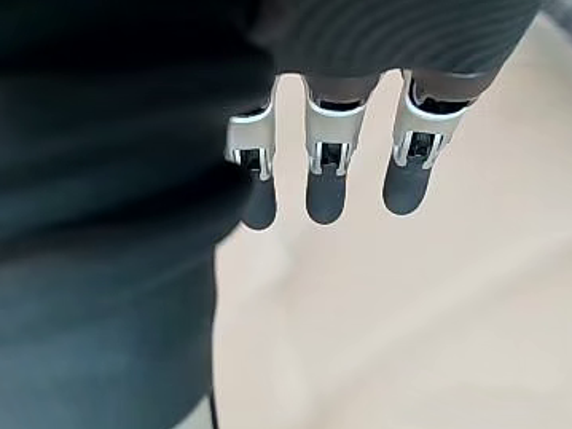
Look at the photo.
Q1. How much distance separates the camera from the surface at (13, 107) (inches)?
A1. roughly 1.7in

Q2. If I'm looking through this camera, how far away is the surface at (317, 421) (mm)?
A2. roughly 425mm

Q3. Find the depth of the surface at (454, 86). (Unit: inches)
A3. roughly 4.7in

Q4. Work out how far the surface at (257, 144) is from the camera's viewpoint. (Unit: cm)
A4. roughly 14.4cm

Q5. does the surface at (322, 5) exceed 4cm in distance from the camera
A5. yes

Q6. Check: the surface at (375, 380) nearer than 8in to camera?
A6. no

